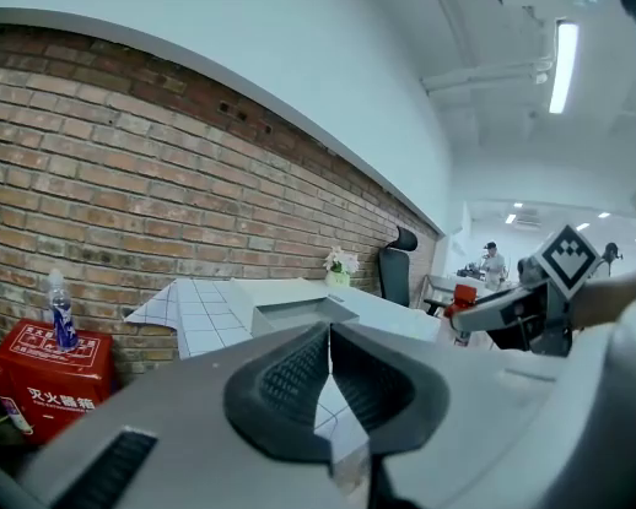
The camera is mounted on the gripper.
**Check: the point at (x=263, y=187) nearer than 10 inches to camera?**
no

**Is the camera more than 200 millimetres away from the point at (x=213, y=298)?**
yes

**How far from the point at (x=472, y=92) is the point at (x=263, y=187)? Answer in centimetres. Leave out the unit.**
281.4

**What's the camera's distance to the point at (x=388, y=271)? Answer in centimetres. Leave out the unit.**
131.6

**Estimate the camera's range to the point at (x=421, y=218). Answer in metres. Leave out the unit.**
1.913

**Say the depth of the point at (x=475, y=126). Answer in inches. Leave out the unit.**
74.6

